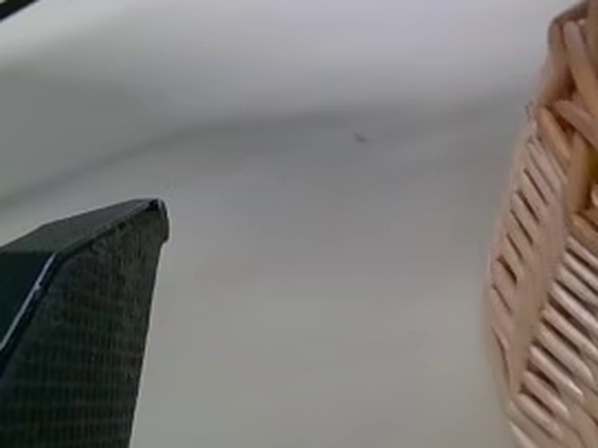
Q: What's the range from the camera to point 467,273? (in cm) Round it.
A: about 27 cm
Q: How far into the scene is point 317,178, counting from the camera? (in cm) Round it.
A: about 30 cm
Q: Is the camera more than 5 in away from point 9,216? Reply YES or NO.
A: YES
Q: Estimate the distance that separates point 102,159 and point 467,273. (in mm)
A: about 130 mm
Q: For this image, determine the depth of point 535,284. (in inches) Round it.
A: about 8 in
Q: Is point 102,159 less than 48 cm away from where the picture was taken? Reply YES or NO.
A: YES
